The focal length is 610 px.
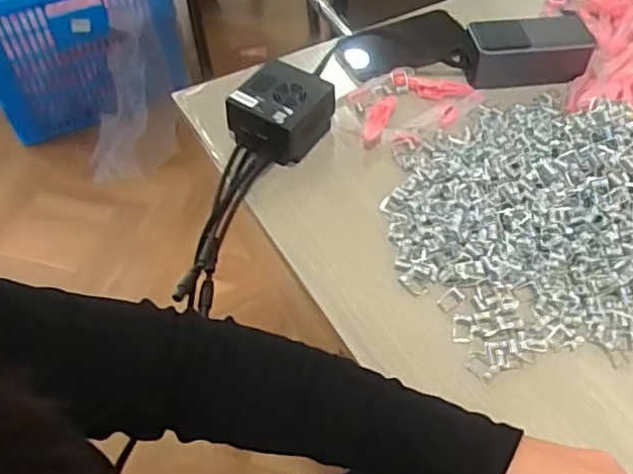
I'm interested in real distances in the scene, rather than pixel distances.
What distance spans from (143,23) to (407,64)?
0.973m

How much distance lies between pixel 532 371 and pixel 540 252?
0.333ft

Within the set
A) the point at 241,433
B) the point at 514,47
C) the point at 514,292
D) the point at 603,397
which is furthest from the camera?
the point at 514,47

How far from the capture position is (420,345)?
1.492 ft

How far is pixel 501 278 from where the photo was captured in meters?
0.474

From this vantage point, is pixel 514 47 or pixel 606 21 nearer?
pixel 514 47

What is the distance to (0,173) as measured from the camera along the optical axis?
1.464 metres

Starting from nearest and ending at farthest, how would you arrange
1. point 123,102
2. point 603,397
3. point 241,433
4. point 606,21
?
point 241,433 < point 603,397 < point 606,21 < point 123,102

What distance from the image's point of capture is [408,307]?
0.472m

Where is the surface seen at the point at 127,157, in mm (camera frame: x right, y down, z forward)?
(-444, -188, 1470)

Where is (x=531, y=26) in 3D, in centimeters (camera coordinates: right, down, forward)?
(21.9, -21.5, 59.9)

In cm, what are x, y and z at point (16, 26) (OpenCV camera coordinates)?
(-61.6, -43.5, 129.5)

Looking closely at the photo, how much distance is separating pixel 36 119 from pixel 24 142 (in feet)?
0.267

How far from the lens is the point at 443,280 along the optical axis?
47.9cm

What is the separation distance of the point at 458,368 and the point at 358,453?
11.8 centimetres

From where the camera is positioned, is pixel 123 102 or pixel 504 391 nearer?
pixel 504 391

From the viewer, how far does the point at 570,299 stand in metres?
0.467

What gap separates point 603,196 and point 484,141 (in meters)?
0.118

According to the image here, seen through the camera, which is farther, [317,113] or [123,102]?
[123,102]

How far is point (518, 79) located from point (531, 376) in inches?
12.77

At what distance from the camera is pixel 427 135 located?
57.7 cm

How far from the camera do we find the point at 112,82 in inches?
57.68

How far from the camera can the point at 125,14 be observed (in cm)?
136.9
